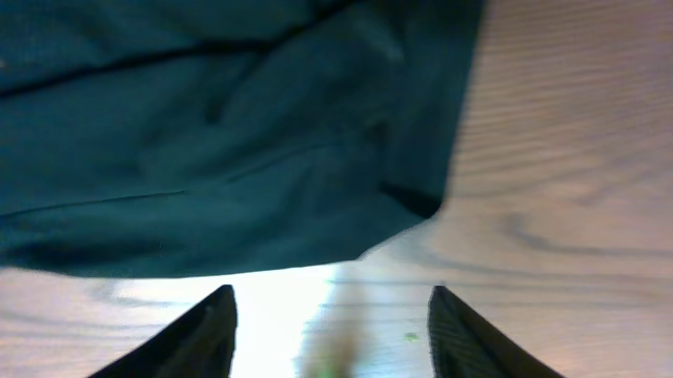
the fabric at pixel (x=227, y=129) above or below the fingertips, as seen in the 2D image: above
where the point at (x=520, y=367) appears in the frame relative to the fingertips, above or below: below
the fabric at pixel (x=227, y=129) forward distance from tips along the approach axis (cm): 13.3
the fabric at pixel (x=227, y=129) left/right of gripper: left
